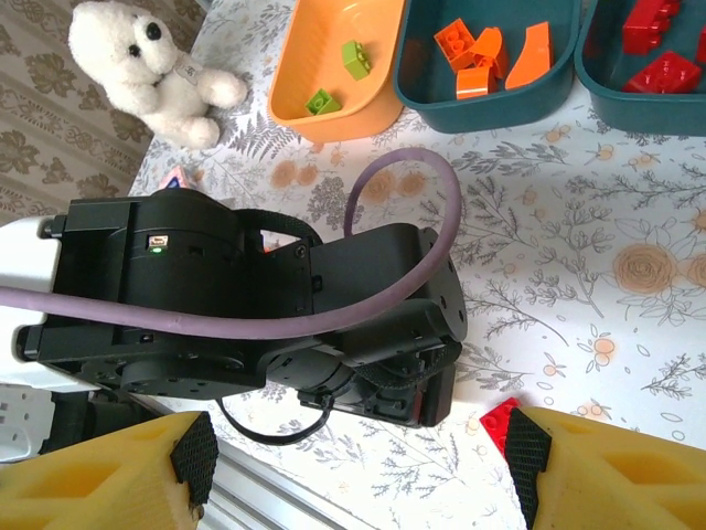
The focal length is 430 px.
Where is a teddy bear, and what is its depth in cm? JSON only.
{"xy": [124, 46], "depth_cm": 52.3}
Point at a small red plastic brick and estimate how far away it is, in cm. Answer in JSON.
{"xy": [496, 422], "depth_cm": 31.6}
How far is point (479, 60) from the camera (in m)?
0.436
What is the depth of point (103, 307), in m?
0.140
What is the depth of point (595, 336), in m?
0.321
